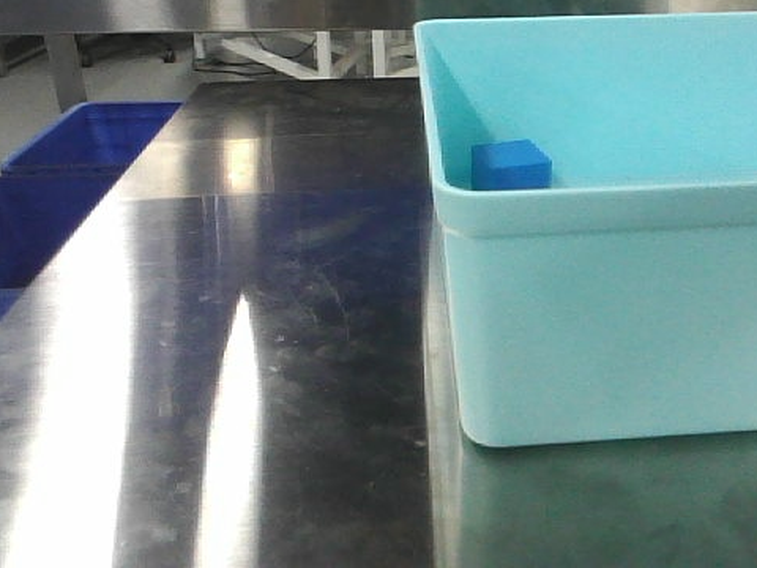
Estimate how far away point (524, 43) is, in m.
0.45
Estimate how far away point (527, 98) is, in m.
0.46
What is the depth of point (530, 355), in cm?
25.1
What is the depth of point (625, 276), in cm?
24.1
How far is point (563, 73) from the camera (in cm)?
45.4
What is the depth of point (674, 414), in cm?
26.8
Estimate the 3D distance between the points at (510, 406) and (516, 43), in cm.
24.6
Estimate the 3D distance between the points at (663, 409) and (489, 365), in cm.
6.5
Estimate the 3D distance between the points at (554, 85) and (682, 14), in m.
0.09
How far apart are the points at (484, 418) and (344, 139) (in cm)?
47.6
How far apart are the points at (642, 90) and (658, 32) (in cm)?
3.5
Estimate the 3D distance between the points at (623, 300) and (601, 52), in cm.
23.6
